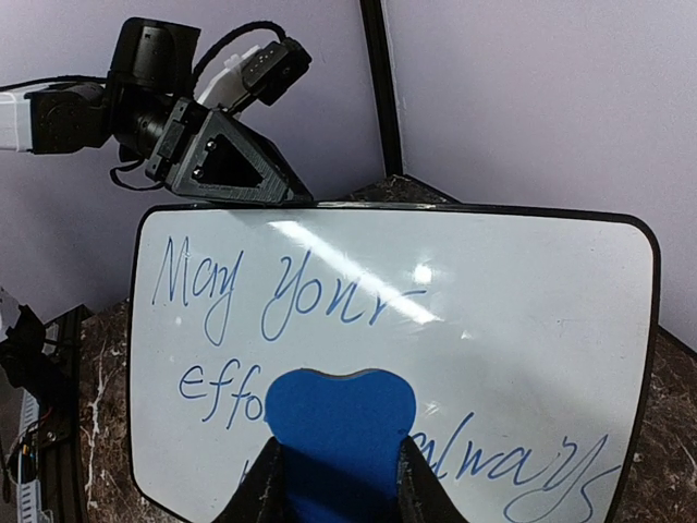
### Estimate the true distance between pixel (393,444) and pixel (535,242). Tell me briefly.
Looks like 16 cm.

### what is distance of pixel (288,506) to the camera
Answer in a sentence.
The depth is 8 cm.

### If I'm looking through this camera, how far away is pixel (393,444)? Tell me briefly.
9 cm from the camera.

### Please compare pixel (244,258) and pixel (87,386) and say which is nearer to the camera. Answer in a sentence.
Pixel (244,258) is nearer.

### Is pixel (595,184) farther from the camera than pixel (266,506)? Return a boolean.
True

